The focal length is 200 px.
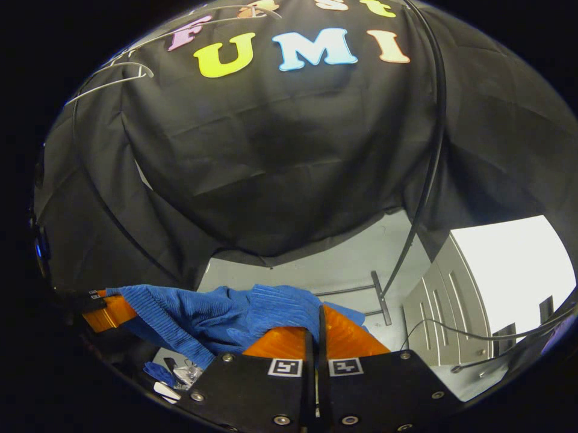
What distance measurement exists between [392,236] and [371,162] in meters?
0.526

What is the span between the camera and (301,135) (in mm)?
777

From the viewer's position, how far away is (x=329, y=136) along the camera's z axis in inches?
31.07

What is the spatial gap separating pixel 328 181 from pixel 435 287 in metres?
0.734

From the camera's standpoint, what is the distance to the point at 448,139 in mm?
640

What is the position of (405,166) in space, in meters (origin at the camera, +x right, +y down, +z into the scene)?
(0.661, -0.340, 0.932)

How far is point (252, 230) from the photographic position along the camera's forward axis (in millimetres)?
1107

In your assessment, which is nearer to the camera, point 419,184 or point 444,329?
point 444,329

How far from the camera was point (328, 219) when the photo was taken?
112.9 centimetres

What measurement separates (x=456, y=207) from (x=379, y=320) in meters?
0.806

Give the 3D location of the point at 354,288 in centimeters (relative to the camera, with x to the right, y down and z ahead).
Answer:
(33.7, 43.9, 91.4)

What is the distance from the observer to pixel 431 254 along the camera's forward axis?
0.848 meters

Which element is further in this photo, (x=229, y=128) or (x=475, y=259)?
(x=229, y=128)

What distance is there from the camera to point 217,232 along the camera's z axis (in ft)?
3.583

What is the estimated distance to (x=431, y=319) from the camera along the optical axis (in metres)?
0.393

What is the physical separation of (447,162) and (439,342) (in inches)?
38.22

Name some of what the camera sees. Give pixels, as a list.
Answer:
- white slatted hamper (471,300)
- blue garment (211,309)
